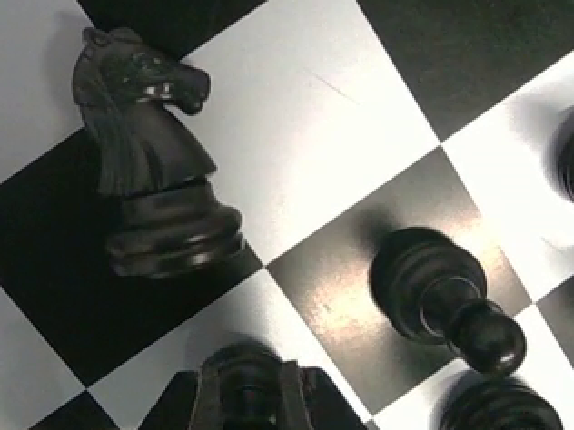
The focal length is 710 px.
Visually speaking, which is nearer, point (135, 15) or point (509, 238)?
point (135, 15)

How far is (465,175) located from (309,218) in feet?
0.081

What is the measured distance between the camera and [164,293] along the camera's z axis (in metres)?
0.103

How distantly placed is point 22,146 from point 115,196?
15 mm

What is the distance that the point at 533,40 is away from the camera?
0.104 meters

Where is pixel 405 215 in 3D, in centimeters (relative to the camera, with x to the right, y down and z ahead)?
(1.8, 0.0, 10.8)

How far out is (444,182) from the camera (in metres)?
0.108

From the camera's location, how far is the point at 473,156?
107 mm

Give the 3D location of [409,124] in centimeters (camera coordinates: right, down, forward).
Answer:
(1.8, -1.3, 10.4)

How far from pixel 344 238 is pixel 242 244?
18 mm

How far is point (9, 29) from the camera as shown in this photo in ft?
0.290

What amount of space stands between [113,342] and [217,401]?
25 millimetres

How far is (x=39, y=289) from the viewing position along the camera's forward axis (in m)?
0.099

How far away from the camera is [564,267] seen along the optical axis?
0.116 m

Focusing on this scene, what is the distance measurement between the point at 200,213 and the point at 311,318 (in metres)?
0.029

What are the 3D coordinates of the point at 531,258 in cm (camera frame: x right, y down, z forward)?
(3.8, 0.7, 11.4)

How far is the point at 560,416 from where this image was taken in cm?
12.4

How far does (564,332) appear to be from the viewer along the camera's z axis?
0.120 m

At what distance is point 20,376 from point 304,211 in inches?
1.85
